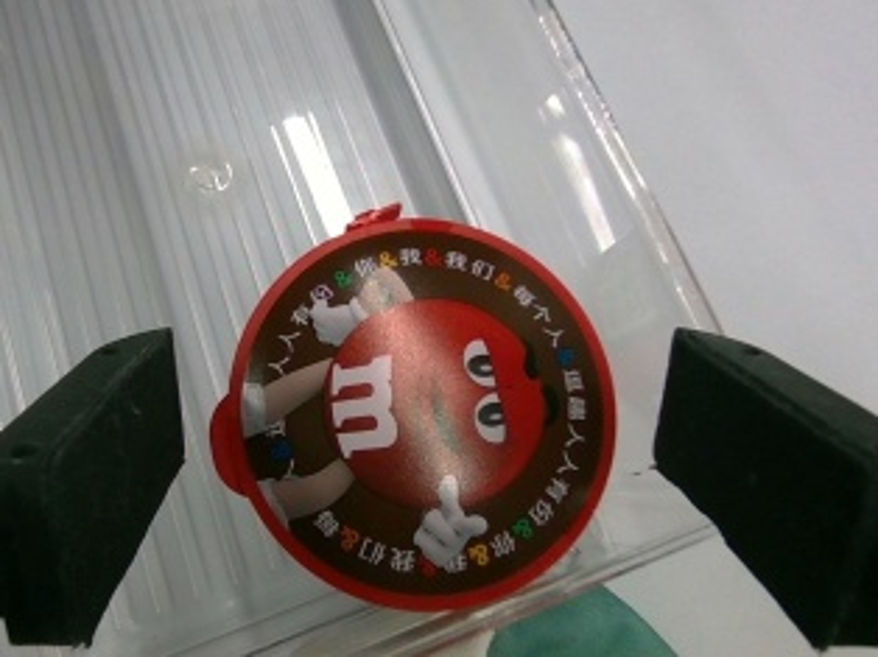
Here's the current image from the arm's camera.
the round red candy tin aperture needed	6.3 centimeters
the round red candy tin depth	9.5 centimeters
